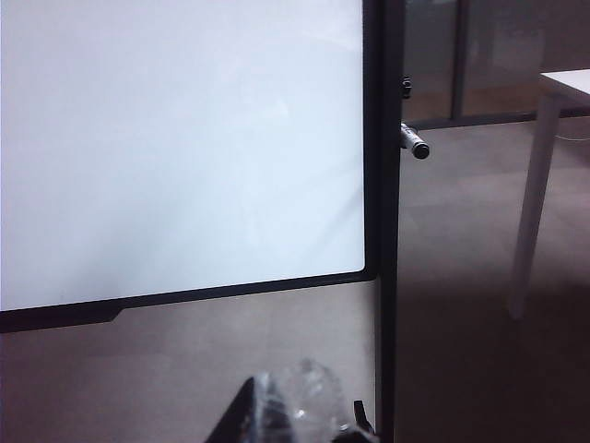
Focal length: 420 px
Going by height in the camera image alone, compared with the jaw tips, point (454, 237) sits higher.
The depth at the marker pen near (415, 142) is 43.7 cm.
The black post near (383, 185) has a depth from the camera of 46.7 cm.
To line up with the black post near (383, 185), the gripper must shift right.
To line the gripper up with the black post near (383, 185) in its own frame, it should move 9.4 cm right and 12.9 cm down.
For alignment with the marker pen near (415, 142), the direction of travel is right.
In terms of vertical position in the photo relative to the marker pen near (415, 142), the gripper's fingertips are further down.
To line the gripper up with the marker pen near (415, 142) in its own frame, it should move 12.1 cm right and 7.8 cm down.
